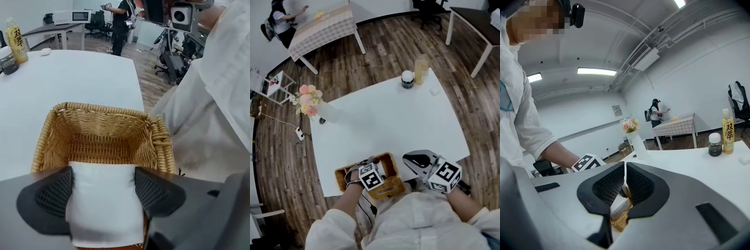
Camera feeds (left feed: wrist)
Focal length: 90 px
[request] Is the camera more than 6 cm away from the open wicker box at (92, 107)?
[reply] yes
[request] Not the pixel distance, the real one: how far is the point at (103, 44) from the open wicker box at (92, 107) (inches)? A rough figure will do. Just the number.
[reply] 135
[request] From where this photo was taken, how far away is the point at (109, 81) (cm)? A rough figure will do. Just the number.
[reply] 27
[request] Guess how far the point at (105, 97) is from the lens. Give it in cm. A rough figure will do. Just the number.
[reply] 23
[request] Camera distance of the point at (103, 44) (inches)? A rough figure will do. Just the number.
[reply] 91
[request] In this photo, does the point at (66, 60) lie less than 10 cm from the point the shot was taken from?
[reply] no
